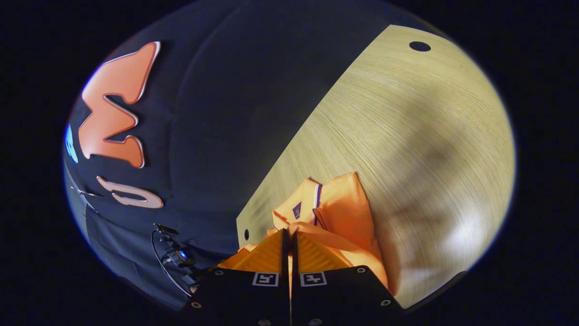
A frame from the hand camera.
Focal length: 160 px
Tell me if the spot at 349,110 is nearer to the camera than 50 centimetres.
yes
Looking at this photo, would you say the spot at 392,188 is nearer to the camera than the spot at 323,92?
yes
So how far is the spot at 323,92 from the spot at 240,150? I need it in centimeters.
27.1
